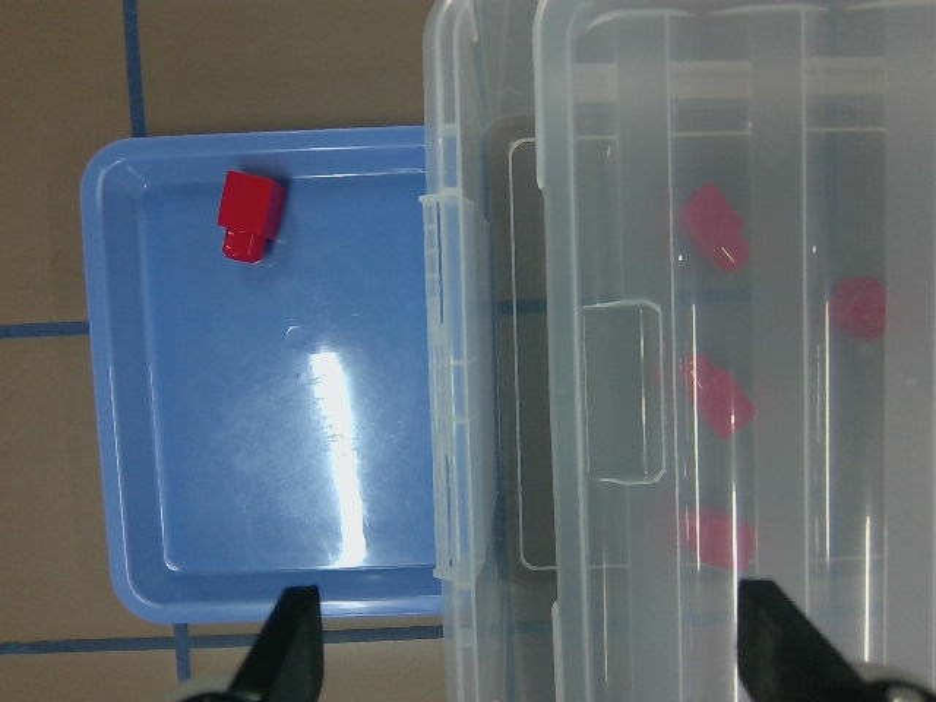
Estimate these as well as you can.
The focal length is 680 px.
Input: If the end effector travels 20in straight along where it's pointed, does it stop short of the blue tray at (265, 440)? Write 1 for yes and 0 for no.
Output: 0
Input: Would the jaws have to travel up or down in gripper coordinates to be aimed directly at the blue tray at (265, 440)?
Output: The gripper should go down.
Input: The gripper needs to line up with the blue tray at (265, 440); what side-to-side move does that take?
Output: Should be 0.165m to the left.
